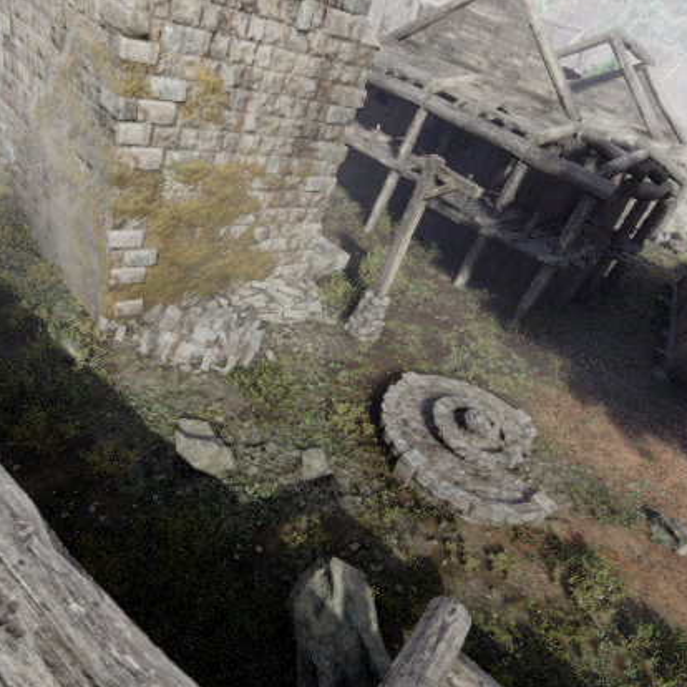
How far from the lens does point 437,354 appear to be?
49.3 feet

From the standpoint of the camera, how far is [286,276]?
592 inches

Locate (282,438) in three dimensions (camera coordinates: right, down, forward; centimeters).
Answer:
(-123, 193, 1042)

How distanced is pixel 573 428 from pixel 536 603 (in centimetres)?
589

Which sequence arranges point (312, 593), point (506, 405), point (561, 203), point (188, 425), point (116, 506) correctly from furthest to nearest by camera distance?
1. point (561, 203)
2. point (506, 405)
3. point (188, 425)
4. point (116, 506)
5. point (312, 593)

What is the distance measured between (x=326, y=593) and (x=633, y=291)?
22142 mm

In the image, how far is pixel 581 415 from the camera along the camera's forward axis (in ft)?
47.6

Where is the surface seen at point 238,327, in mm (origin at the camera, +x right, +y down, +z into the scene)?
(-2593, -344, 12819)

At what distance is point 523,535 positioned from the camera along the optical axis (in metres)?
10.1

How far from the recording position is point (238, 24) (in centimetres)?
998

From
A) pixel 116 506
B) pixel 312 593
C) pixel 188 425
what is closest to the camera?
pixel 312 593

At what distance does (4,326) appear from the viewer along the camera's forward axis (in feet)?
35.6

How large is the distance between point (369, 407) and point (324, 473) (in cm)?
265

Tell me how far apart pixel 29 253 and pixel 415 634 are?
13453mm

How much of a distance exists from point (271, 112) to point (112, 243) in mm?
4337

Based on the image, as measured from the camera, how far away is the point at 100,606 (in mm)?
3440

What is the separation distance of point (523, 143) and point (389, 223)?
5662mm

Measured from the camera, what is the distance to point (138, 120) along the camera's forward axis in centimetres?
963

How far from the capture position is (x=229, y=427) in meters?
10.2

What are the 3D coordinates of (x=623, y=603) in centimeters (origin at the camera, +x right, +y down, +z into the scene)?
(497, 468, 954)

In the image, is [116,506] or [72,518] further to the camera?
[116,506]

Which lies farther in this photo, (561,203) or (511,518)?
(561,203)

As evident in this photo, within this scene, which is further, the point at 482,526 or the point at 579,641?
the point at 482,526
